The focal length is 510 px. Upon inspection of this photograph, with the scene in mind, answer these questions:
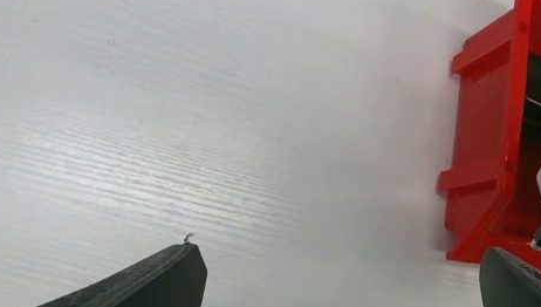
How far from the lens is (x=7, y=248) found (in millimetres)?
291

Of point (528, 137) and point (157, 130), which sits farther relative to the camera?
point (528, 137)

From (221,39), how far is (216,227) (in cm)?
11.9

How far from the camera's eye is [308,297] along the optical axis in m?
0.318

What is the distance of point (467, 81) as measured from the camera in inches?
14.13

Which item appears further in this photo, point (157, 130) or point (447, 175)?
point (447, 175)

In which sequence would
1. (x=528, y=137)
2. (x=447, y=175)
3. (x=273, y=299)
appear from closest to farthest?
1. (x=273, y=299)
2. (x=447, y=175)
3. (x=528, y=137)

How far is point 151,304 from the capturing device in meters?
0.116

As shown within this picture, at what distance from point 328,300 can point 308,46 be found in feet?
0.556

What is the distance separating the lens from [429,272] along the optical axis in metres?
0.338

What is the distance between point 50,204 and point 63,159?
2.6 centimetres

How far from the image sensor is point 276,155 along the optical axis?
1.087 feet

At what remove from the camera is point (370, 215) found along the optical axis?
0.337 meters

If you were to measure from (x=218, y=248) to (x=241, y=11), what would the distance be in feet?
0.503

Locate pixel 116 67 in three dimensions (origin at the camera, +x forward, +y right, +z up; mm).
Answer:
(321, -88, 49)

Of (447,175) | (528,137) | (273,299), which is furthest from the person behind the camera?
(528,137)

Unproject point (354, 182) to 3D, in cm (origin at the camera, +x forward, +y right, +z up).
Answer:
(33.9, 5.7, -1.9)

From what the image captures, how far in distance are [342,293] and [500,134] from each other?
0.142 m

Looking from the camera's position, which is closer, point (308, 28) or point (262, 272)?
point (262, 272)

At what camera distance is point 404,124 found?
0.355 meters

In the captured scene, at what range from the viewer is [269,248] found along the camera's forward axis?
0.319 meters

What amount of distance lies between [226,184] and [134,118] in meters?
0.065

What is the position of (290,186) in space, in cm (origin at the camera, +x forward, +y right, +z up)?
(32.9, 1.4, -2.2)
